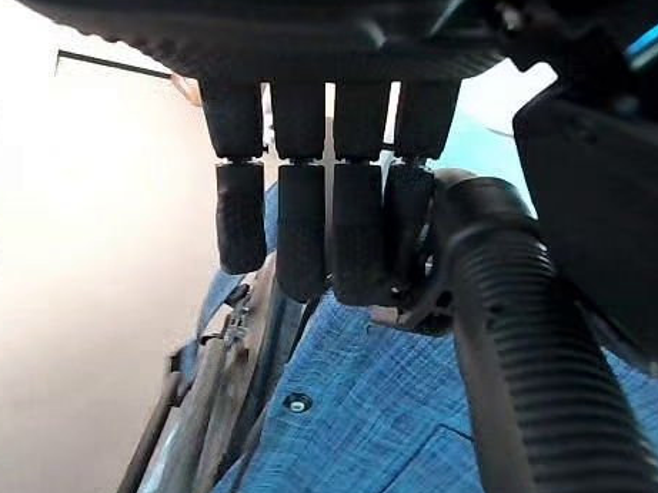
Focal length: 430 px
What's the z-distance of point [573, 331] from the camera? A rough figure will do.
6 centimetres.

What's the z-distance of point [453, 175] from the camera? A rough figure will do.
10 centimetres.

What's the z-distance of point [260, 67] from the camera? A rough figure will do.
8 centimetres.

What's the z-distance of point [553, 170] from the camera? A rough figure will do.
6 centimetres.

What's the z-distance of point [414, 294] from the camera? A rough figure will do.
10 centimetres.

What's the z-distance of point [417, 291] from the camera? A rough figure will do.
10 centimetres.

